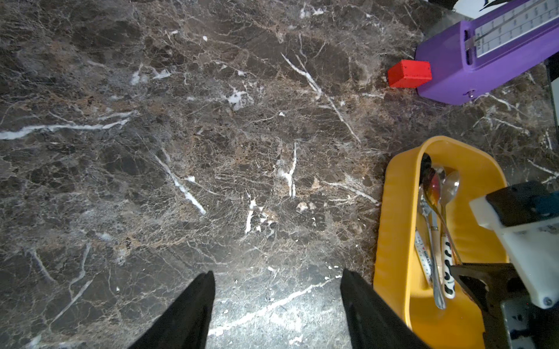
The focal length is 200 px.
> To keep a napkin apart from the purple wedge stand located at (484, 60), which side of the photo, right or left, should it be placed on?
left
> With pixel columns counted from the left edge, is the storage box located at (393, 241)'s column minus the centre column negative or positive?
positive
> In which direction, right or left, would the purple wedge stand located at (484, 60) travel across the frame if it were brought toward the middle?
left
